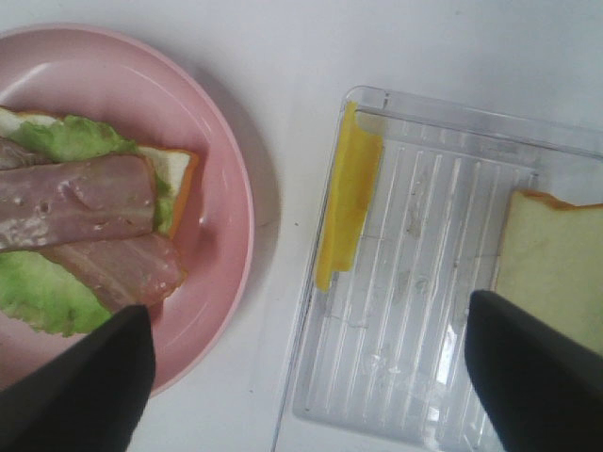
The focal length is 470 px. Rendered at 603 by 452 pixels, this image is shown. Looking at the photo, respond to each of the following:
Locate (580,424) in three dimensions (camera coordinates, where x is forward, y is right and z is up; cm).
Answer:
(7.8, 4.6, -3.5)

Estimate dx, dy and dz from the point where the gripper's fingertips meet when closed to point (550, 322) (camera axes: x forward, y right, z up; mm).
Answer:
(95, 112, -20)

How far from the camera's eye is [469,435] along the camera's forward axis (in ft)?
0.90

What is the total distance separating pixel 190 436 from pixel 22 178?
0.17 meters

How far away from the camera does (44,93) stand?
26.9cm

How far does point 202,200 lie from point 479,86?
17.0 cm

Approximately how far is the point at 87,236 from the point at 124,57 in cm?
9.8

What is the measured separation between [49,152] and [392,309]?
0.21 metres

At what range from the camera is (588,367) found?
0.08 metres

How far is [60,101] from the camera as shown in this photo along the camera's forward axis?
0.886ft

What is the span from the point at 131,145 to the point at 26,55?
0.257ft

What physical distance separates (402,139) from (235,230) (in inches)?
4.28

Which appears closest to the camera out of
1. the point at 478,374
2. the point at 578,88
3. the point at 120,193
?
the point at 478,374

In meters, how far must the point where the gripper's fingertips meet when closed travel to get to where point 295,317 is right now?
0.16

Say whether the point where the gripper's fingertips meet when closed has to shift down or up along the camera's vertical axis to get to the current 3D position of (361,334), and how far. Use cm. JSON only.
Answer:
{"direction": "down", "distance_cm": 4.2}

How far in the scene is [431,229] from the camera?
0.27 meters

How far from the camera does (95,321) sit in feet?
0.82

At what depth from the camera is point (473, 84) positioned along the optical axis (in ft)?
0.88

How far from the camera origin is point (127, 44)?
0.24m

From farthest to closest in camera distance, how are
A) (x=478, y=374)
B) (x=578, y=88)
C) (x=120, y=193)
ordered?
(x=578, y=88), (x=120, y=193), (x=478, y=374)

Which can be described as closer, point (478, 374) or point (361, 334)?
point (478, 374)

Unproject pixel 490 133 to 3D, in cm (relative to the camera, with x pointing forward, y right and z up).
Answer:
(27.0, 10.7, 4.3)

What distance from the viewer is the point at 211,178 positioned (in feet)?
0.87

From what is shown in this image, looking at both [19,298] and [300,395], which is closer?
[19,298]

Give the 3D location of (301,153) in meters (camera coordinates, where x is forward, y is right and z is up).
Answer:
(0.274, 0.000, 0.033)

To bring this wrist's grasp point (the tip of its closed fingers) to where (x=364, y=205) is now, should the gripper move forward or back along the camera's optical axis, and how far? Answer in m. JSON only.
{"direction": "forward", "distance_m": 0.145}
